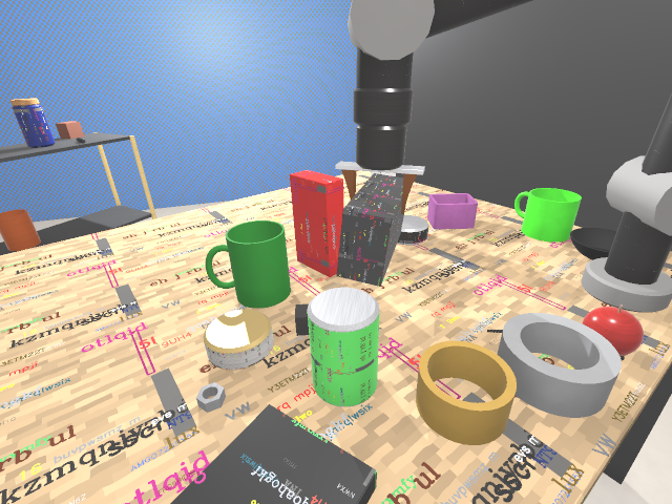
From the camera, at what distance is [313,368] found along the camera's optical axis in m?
0.387

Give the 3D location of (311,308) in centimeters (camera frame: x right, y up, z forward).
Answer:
(-2.5, -5.7, 36.4)

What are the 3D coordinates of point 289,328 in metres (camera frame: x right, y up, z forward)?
(-0.066, -0.108, 0.509)

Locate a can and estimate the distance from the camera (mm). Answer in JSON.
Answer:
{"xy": [343, 345], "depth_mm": 344}

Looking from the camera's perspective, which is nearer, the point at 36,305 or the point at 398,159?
the point at 398,159

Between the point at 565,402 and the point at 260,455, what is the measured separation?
0.301 m

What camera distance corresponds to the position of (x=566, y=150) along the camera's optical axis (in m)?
0.833

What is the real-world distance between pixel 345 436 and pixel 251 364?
147mm

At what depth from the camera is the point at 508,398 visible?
333mm

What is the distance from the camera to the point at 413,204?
947 millimetres

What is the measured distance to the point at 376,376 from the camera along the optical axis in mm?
395

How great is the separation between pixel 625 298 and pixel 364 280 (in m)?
0.383

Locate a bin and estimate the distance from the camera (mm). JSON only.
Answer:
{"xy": [452, 212], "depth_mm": 780}

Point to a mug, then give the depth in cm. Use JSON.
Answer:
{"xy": [548, 213], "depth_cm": 70.4}

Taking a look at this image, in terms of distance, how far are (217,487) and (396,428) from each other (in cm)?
17.2

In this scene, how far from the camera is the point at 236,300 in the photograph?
0.573m

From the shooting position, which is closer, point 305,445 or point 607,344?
point 305,445

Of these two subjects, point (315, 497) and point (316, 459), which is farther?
point (316, 459)

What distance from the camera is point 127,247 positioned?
2.507 feet

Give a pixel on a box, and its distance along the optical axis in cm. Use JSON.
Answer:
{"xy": [371, 230], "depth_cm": 41.9}

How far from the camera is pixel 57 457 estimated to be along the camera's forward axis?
1.137ft
